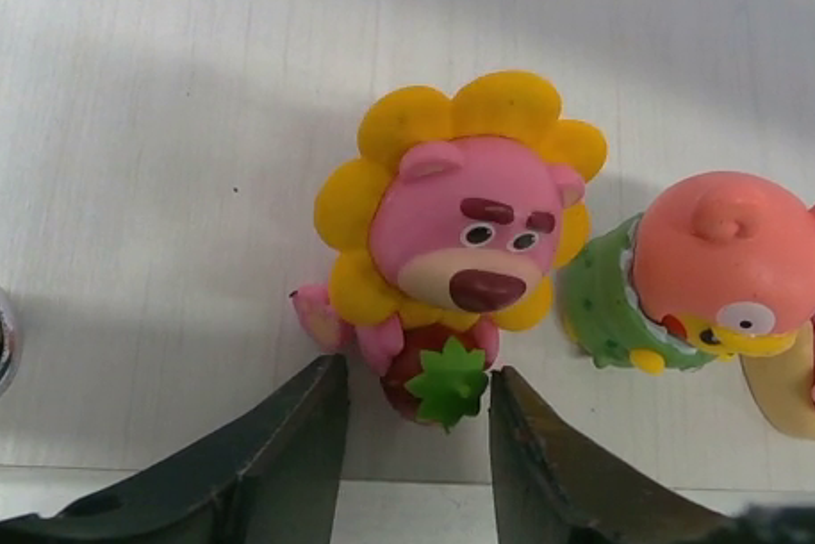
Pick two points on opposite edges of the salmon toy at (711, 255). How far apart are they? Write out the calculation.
Physical span ≈ 4.1 cm
Opposite edges: (697, 176), (729, 357)
Span in pixels = sqrt((729 - 697)^2 + (357 - 176)^2) = 184 px
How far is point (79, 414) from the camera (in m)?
0.13
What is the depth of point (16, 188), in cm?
13.3
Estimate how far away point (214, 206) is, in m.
0.15
